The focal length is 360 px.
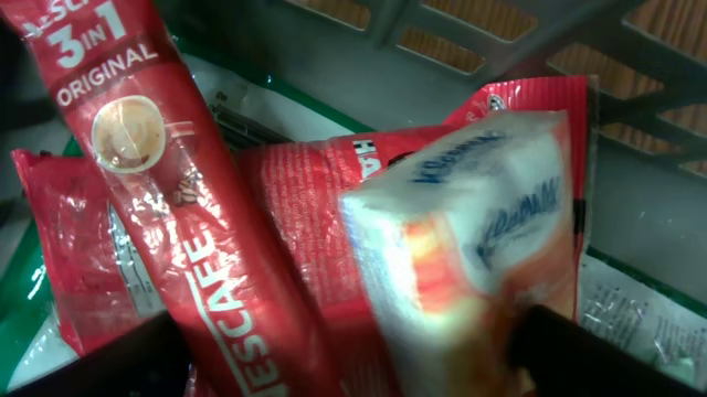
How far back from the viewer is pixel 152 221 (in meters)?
0.08

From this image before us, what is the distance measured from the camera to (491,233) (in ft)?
0.22

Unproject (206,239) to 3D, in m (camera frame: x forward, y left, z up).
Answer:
(0.077, 0.032, -0.009)

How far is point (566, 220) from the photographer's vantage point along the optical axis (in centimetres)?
8.0

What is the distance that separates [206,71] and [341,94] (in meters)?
0.04

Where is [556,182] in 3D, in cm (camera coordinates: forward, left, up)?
(7.7, -4.3, 0.4)

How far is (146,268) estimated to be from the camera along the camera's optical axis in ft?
0.27

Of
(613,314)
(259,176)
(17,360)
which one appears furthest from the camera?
(613,314)

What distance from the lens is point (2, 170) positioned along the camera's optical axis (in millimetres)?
112

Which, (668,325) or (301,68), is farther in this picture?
(668,325)

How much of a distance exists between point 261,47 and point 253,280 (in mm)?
79

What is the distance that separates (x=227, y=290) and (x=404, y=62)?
0.09 m

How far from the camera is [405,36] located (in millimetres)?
106

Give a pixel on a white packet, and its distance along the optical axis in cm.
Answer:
(475, 243), 6.4 cm

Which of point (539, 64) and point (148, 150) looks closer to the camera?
point (148, 150)

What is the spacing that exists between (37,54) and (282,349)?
83mm

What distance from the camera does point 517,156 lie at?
0.07 metres

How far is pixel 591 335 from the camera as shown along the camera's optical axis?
73 millimetres
